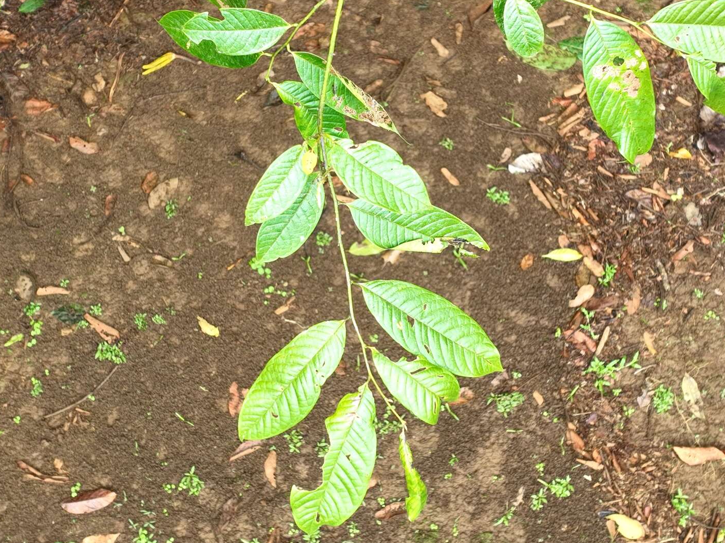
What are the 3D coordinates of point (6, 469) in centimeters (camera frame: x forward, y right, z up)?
(226, -111, -62)

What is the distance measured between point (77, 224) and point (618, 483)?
195 cm

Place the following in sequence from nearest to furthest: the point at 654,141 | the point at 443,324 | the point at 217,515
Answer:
the point at 443,324, the point at 217,515, the point at 654,141

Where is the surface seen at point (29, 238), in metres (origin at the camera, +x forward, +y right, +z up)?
(2.36, -1.10, 0.11)

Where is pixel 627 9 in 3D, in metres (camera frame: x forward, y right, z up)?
(2.63, 0.97, 0.96)

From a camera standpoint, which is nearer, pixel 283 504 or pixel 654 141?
pixel 283 504

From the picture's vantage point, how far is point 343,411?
3.22ft

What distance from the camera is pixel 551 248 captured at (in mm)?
2442

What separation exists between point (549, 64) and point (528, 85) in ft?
0.39

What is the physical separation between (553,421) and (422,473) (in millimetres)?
459

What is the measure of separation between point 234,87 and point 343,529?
59.2 inches

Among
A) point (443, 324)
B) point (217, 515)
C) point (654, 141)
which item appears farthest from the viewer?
point (654, 141)

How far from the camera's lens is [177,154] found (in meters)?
2.42

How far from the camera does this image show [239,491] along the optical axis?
227cm

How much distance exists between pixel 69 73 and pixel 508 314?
1.72 metres

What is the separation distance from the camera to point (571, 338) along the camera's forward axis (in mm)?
2399

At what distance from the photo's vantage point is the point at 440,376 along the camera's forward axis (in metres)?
1.02

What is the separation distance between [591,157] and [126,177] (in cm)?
160

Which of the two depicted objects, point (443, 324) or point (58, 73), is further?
point (58, 73)

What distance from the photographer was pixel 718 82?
0.97m

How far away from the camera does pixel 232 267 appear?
2.36 m

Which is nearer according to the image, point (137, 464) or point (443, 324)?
point (443, 324)

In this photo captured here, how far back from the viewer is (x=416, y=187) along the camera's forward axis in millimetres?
941
